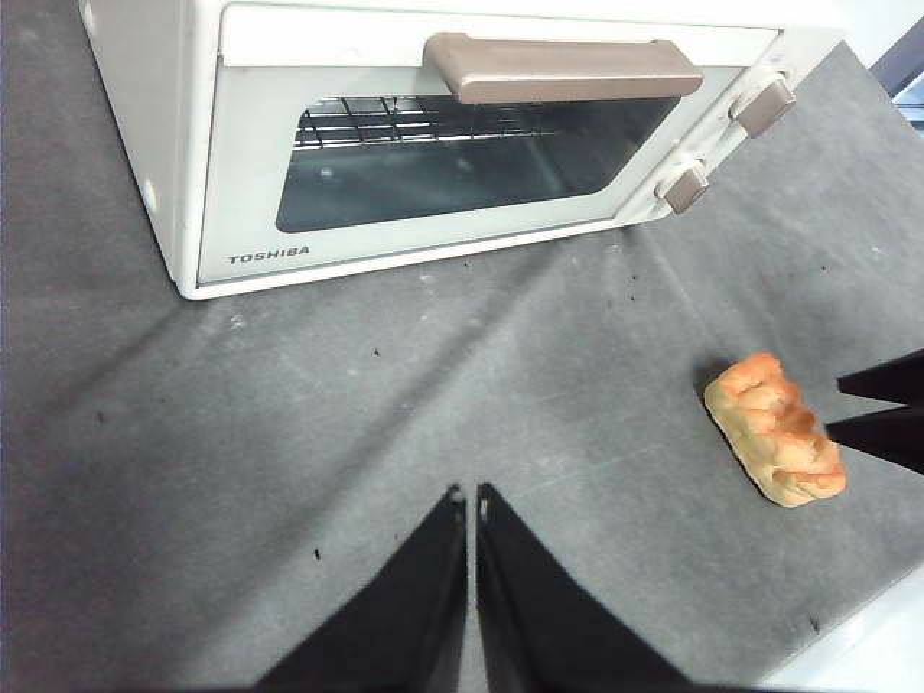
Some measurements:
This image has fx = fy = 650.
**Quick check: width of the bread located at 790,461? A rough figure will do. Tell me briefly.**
The real width of the bread located at 790,461 is roughly 6cm.

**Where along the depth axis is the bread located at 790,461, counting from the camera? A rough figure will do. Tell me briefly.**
The depth of the bread located at 790,461 is 43cm.

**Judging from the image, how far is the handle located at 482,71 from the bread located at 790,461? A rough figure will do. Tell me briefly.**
The distance separating the handle located at 482,71 and the bread located at 790,461 is roughly 33cm.

